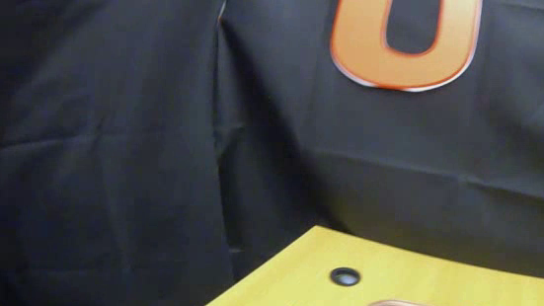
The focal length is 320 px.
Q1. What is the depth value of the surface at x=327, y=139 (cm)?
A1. 58.6

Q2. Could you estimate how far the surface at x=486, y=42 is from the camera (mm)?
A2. 391

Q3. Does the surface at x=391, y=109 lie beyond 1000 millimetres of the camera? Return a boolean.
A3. false

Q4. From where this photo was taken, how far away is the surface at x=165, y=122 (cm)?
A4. 65.2

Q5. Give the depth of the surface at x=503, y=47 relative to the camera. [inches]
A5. 14.7

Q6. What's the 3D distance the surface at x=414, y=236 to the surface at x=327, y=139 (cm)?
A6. 26.5

